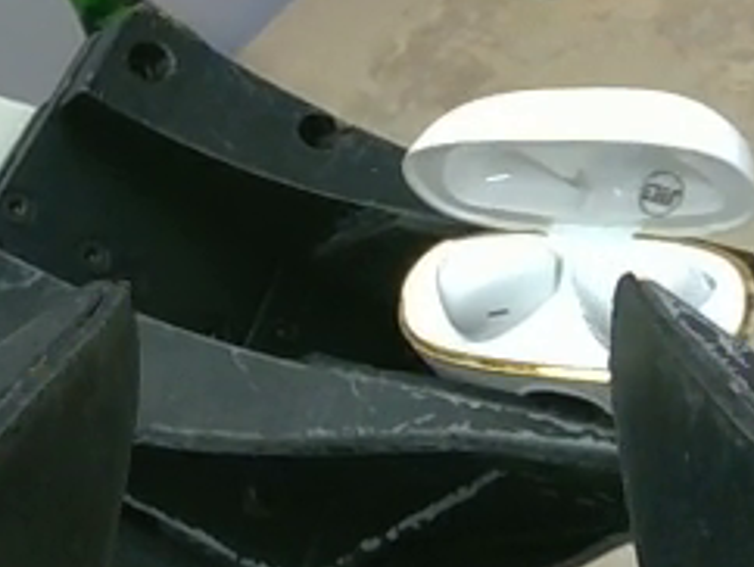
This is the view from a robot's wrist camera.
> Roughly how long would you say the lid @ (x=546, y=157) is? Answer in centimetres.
5.1 cm.
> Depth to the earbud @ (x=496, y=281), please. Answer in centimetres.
17.5 cm.
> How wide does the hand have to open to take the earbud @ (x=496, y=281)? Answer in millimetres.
17 mm.
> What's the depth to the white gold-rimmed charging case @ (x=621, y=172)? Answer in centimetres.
17.2 cm.
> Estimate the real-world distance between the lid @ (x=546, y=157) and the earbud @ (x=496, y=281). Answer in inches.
0.8 in.
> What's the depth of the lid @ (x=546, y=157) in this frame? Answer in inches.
6.9 in.
